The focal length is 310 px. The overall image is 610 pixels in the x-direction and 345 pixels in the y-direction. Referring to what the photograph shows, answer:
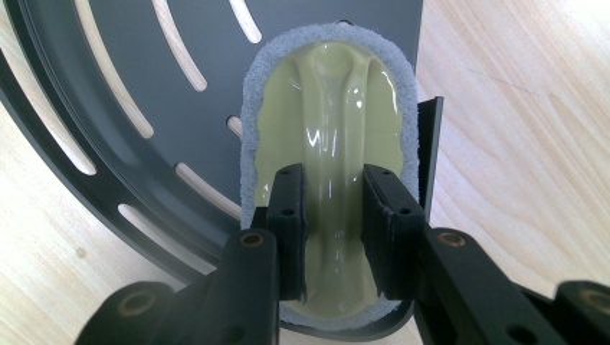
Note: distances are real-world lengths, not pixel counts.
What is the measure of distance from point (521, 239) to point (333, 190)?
0.165 metres

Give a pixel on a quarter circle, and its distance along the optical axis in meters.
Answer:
(143,65), 0.172 meters

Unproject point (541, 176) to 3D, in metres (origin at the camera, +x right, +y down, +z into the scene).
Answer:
(0.145, 0.002, 0.189)

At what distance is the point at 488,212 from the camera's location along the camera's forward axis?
19.1 cm

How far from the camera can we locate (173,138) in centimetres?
17.7

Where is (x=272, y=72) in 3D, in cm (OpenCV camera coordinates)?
(-1.1, -3.3, 10.4)

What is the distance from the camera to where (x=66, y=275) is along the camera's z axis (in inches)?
7.31

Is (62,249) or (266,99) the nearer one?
(266,99)

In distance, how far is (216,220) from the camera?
0.184 m

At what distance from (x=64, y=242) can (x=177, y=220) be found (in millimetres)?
69

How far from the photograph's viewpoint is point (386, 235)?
78 millimetres

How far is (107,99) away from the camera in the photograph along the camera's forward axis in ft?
0.567

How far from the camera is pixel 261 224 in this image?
0.281 ft

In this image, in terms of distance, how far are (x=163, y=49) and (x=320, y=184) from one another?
0.133 meters

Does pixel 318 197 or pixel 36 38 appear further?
pixel 36 38

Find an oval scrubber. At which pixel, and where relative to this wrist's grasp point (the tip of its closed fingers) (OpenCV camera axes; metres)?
(331, 130), offset (-0.001, -0.019, -0.018)

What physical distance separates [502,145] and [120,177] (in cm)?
22.4

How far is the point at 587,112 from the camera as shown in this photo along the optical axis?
18.5 centimetres

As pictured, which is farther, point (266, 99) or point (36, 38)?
point (36, 38)
